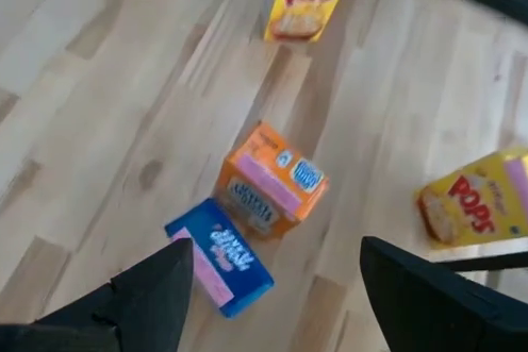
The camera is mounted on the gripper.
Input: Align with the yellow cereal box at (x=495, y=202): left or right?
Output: right
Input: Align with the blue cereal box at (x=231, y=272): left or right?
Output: left
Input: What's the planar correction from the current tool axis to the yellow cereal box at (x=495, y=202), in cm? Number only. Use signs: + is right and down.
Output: (21, 6)
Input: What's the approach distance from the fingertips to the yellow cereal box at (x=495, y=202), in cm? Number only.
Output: 19
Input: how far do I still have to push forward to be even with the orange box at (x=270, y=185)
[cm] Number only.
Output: 14
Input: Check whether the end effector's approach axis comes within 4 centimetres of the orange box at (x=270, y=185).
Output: Yes
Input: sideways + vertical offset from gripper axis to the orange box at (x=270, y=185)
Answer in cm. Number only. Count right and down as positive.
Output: (1, 3)
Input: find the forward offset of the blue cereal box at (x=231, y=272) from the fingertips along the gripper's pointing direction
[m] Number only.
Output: 0.09
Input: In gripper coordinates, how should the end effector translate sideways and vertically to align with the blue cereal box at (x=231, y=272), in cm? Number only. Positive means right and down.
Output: (-2, 7)
